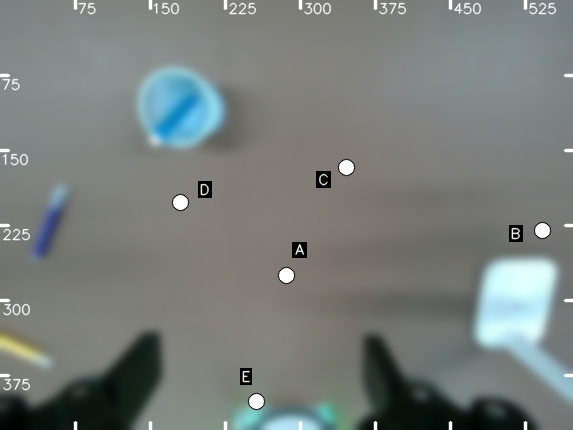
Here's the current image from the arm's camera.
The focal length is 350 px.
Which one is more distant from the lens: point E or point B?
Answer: Point E, I'd say.
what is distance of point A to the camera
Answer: Depth: 58.6cm.
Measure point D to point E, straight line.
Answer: 40.8cm or so.
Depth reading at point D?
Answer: The camera is 54.7cm from point D.
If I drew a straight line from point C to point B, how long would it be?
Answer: ~35.0cm
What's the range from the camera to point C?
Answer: The depth is 53.7cm.
